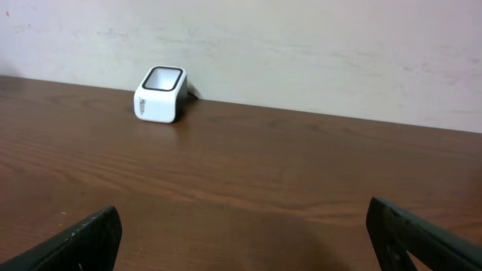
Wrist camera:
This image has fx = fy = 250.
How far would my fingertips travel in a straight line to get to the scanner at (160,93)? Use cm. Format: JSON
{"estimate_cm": 42.4}
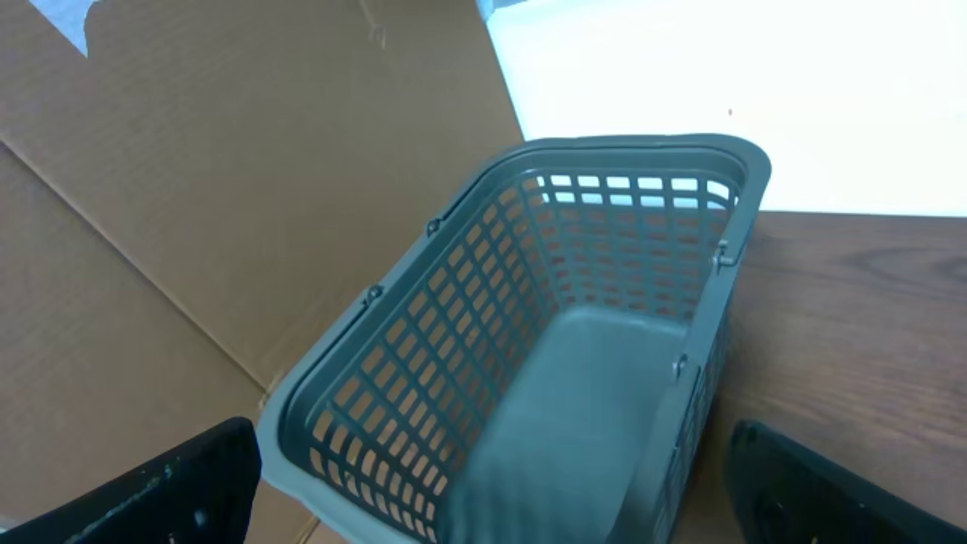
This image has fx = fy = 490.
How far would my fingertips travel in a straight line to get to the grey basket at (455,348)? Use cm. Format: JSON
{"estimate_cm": 44.8}
